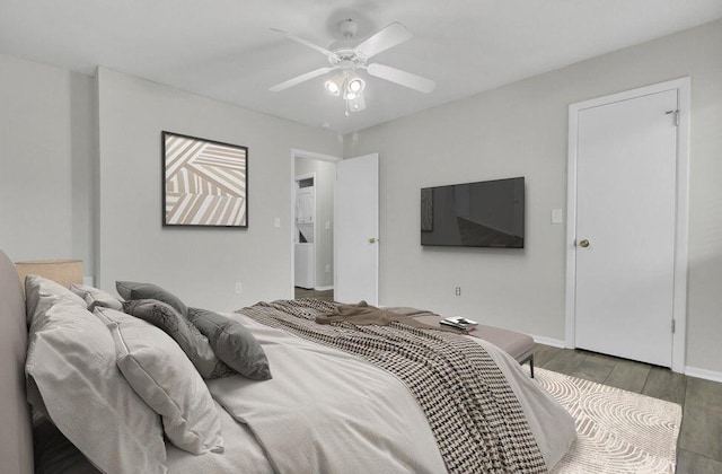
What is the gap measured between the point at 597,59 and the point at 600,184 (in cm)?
108

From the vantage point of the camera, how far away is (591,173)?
3.12 metres

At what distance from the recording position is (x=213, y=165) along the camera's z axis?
398 centimetres

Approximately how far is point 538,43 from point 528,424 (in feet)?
9.14

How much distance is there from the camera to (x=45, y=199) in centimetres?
314

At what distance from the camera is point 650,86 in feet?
9.32

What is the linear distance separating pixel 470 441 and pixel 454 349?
0.37 metres

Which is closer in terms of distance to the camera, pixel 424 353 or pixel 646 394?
pixel 424 353

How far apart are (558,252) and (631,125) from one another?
118 cm

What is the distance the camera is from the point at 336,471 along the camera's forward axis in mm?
986

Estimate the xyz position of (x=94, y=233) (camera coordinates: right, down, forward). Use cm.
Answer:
(-252, -4, 339)

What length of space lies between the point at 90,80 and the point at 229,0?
2.04 meters

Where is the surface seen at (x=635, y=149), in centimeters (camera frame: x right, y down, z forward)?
(222, -71, 290)

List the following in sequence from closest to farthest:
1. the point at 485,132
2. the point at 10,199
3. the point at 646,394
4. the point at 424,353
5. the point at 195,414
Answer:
the point at 195,414, the point at 424,353, the point at 646,394, the point at 10,199, the point at 485,132

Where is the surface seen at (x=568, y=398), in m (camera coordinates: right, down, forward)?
(1.30, 1.02, 2.25)

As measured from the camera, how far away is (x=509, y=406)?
147cm

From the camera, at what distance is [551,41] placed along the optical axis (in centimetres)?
282

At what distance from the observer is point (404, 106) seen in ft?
13.9

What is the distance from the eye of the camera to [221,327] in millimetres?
1234

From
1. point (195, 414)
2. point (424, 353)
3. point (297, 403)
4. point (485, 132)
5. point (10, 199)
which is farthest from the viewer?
point (485, 132)

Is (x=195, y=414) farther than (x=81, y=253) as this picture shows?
No

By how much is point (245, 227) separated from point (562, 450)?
12.0 ft

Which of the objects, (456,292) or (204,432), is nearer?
(204,432)
